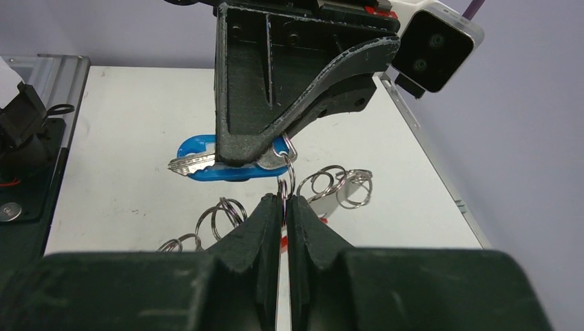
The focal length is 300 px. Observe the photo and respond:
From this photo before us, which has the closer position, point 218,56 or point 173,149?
point 218,56

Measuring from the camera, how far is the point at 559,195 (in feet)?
1.515

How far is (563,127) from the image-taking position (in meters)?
0.449

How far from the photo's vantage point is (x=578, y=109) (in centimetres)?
43.0

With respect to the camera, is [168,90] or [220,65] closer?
[220,65]

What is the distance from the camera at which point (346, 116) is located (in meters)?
0.697

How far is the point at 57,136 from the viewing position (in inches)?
19.59

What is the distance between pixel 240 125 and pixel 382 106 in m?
0.694

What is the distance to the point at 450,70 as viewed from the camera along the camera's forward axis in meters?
0.184

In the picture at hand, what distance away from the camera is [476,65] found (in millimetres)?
586

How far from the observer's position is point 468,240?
554mm

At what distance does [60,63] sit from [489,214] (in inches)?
36.33

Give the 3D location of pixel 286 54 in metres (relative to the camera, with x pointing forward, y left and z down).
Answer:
(0.153, 0.002, -0.057)

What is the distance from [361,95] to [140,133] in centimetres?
48.3

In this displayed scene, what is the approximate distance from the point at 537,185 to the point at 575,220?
0.231 feet

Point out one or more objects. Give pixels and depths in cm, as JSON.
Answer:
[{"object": "key", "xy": [197, 162], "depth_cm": 11.5}]

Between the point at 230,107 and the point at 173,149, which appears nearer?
the point at 230,107

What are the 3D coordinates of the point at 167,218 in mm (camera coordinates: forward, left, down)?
(461, 190, 82)
